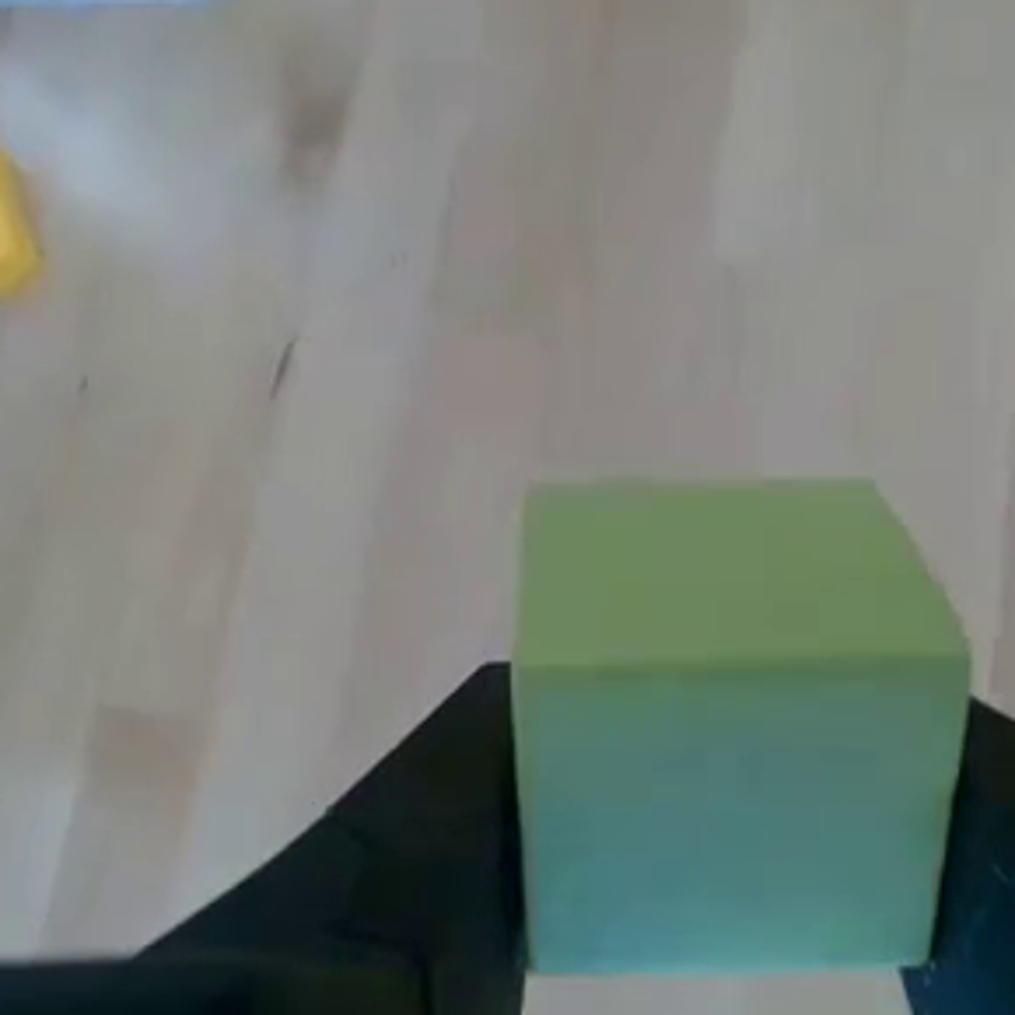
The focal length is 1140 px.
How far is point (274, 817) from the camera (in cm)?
35.5
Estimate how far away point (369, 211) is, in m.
0.395
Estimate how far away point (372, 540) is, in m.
0.365
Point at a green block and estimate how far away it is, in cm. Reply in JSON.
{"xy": [740, 677], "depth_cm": 8.2}
